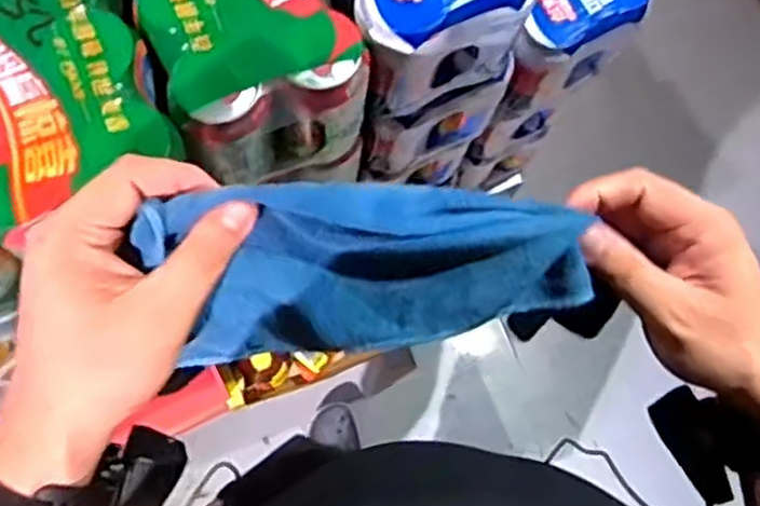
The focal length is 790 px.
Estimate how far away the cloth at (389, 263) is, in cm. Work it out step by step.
Endpoints: (132, 263), (593, 220)
Actual size: about 24.3 cm
Size in the image = sqrt((593 - 132)^2 + (263 - 220)^2) = 463 px
Depth = focal length * actual size / size in the image = 790 * 24.3 / 463 = 41.5 cm
